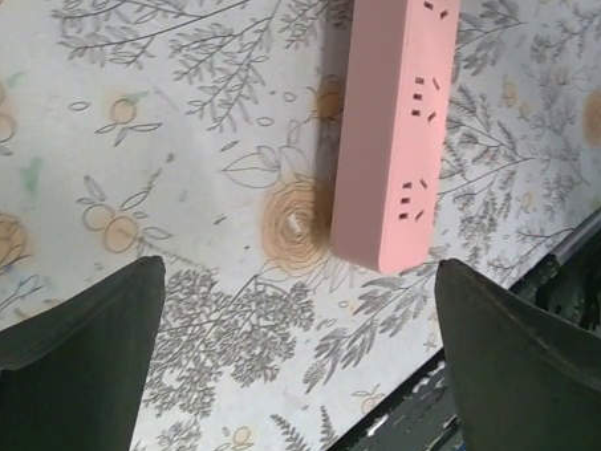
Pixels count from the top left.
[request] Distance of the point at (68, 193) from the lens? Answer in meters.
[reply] About 0.185 meters.
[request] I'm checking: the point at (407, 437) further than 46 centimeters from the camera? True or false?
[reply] False.
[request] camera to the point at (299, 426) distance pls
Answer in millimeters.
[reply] About 260 millimeters.
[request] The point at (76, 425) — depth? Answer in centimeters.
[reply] About 9.6 centimeters.
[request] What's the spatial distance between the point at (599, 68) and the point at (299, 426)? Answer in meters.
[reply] About 0.309 meters.
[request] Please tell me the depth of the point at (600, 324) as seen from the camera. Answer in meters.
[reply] About 0.399 meters.
